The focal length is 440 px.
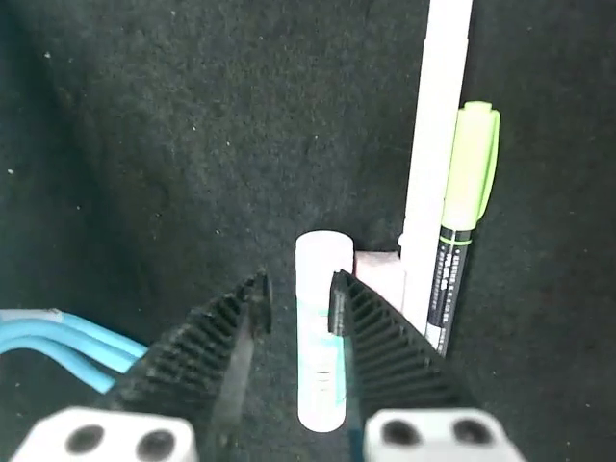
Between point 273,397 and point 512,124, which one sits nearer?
point 512,124

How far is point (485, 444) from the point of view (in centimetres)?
7.3

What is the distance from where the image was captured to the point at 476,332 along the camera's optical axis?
17.7cm

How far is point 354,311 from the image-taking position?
0.114 metres

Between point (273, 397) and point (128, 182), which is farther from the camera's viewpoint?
point (273, 397)

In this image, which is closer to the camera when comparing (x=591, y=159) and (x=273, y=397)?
(x=591, y=159)

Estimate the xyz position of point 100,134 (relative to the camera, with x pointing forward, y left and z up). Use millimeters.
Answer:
(151, 70, 32)

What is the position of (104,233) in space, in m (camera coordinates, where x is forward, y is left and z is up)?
(0.167, 0.076, -0.003)

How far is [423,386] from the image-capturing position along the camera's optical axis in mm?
88

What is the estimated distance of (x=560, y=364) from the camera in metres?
0.181

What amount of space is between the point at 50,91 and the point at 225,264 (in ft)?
0.276

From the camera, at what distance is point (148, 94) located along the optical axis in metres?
0.145

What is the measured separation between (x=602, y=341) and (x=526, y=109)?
103mm

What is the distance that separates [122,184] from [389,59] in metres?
0.102

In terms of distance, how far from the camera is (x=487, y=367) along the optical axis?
18.4 cm

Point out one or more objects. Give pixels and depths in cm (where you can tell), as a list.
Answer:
- green-capped highlighter (469, 183): 14.2 cm
- white glue stick (320, 327)
- pink eraser (377, 274): 15.6 cm
- white pen (434, 145): 14.1 cm

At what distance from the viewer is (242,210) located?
16.0cm

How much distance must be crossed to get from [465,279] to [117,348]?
5.66 inches
